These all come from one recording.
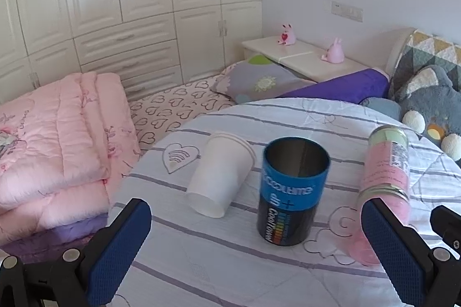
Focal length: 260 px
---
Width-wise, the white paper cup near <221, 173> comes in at 5.9cm.
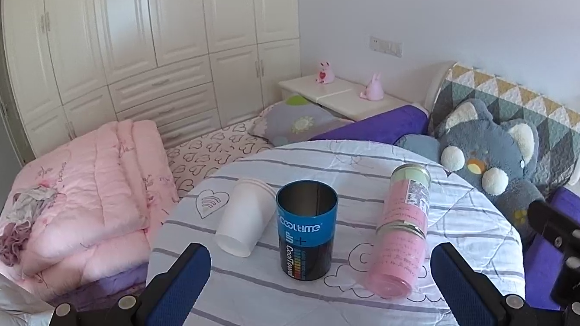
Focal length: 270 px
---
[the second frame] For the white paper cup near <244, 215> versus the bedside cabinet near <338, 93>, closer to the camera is the white paper cup.
